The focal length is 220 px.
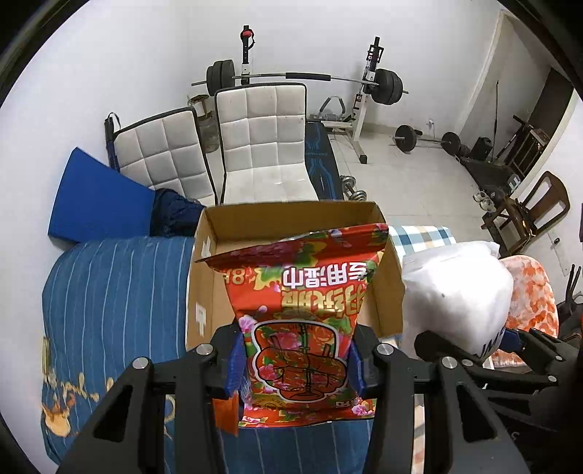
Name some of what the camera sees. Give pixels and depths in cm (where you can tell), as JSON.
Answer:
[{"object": "blue striped quilt", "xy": [116, 292], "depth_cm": 34.2}, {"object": "red floral packet", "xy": [305, 314], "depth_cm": 8.1}, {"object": "blue mat", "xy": [98, 201]}, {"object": "open cardboard box", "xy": [288, 215]}, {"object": "barbell rack", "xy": [309, 77], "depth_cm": 136.4}]

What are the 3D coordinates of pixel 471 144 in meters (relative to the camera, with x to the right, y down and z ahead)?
(2.557, -1.476, 2.178)

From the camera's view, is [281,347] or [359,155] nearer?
[281,347]

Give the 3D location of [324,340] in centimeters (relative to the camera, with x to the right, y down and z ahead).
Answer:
(1.3, 3.7, 8.4)

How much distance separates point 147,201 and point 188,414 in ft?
3.017

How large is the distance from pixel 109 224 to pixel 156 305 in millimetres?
461

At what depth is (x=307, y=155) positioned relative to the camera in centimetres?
152.6

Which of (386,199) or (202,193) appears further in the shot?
(386,199)

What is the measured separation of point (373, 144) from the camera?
6.636 feet

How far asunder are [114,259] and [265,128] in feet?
2.738

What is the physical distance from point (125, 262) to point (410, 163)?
7.800 feet

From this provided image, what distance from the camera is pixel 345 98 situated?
172.2 cm

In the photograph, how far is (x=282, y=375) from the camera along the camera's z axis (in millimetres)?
90

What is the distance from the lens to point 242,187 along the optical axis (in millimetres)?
967

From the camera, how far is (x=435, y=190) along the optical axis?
5.865 feet

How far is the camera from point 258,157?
1.028 metres

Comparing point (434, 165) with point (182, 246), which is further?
point (434, 165)

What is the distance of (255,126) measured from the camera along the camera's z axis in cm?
90.5
